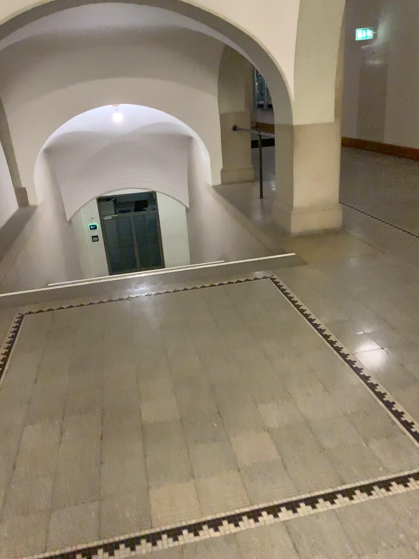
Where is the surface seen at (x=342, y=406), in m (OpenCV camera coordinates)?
(0.68, 0.68, 2.35)

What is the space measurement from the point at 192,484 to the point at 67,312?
2.11m

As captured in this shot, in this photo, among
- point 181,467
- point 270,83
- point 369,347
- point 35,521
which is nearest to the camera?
point 35,521

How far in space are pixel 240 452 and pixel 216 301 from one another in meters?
1.66

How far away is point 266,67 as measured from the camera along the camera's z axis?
462 centimetres

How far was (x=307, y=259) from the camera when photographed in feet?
14.1

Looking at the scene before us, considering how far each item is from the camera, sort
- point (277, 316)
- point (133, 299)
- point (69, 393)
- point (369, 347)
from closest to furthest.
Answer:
point (69, 393) → point (369, 347) → point (277, 316) → point (133, 299)

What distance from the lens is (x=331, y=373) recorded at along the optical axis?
262cm

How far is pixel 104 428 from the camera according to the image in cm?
233

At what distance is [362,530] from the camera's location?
1697mm

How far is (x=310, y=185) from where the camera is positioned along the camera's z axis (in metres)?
4.99

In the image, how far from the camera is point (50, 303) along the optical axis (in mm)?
3836

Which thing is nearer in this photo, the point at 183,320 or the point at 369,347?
the point at 369,347

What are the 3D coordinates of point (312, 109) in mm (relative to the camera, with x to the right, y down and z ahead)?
(1045, -1657, 4672)

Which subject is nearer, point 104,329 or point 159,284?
point 104,329

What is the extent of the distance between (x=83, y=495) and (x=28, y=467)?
13.7 inches

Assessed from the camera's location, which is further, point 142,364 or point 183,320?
point 183,320

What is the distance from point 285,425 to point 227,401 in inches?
13.9

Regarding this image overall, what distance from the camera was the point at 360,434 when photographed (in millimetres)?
2162

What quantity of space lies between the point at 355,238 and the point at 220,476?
3392 millimetres

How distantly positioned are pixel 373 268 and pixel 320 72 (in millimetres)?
2042

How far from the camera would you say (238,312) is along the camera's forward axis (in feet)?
11.3

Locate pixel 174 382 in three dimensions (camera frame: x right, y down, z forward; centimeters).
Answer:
(-20, 63, 267)
